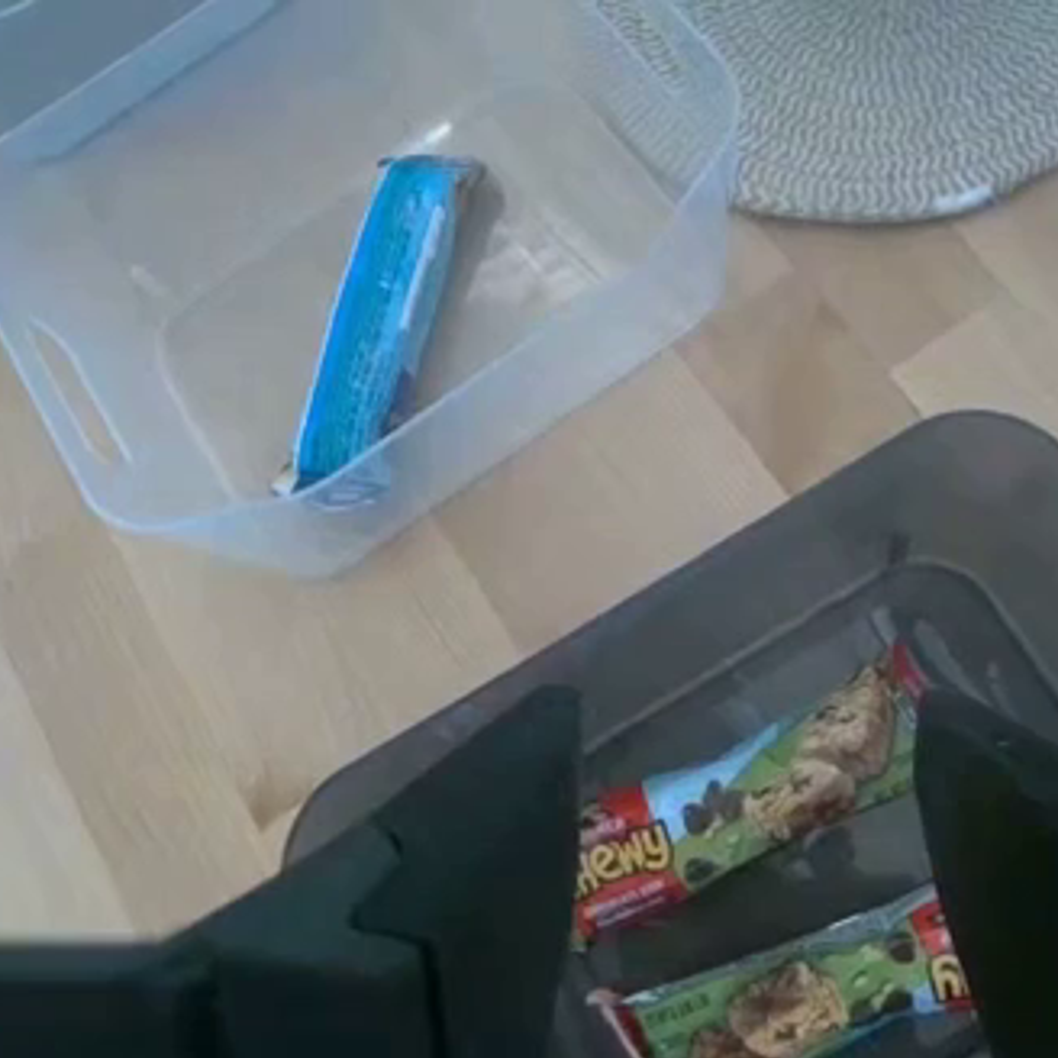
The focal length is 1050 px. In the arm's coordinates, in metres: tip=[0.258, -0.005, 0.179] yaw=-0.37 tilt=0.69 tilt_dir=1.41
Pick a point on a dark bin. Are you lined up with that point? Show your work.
Dark bin: pixel (827, 791)
Where the gripper would land, going straight down: (794, 854)
Offset right in the picture ≈ 0.010 m
Offset up in the picture ≈ 0.015 m
Picture right, in the arm's axes = (cos(yaw), sin(yaw)) = (cos(-0.37), sin(-0.37)) = (0.932, -0.362)
Picture up, in the arm's axes = (-sin(yaw), cos(yaw)) = (0.362, 0.932)
Move = offset right × picture right + offset up × picture up = 0.010 × (0.932, -0.362) + 0.015 × (0.362, 0.932) = (0.015, 0.010) m
Goal = tip + move = (0.258, -0.005) + (0.015, 0.010) = (0.273, 0.005) m
Length of the move = √(0.015² + 0.010²) = 0.018 m
Lined up (within 0.02 m)? 0.018 < 0.02, so yes
